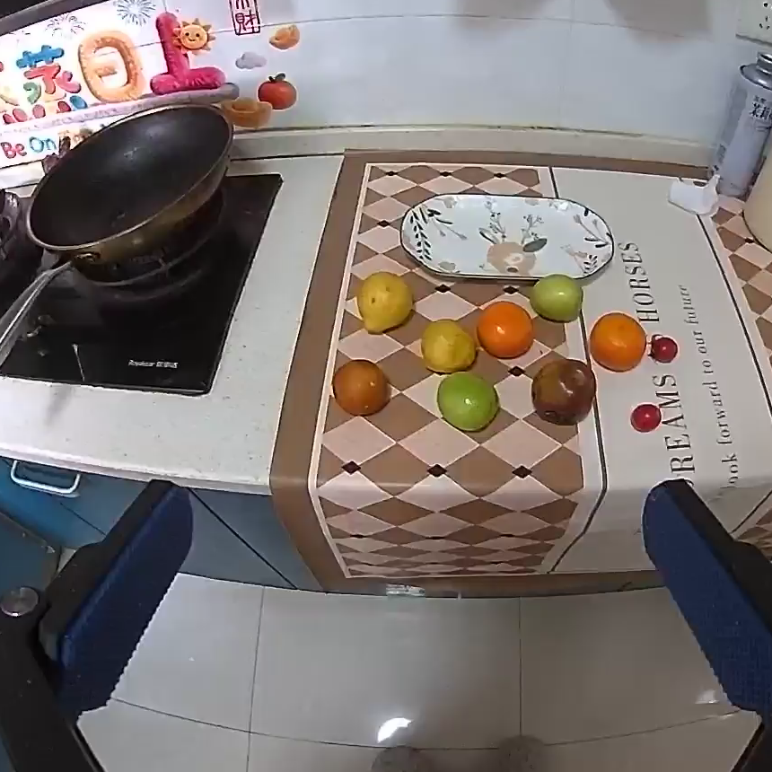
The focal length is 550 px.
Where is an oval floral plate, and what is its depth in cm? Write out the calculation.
Pixel: (473, 237)
Opposite edges: (400, 235), (611, 238)
Size in pixels = sqrt((611 - 400)^2 + (238 - 235)^2) = 211 px
Actual size ≈ 27.7 cm
Distance = focal length * actual size / size in pixels = 550 * 27.7 / 211 = 72.2 cm
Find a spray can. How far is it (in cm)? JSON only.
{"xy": [758, 92], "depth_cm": 63.9}
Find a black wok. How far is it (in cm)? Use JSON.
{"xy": [124, 188], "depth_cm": 71.4}
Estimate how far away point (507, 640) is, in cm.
105.2
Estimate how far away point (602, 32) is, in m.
0.682
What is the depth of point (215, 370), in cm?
59.9
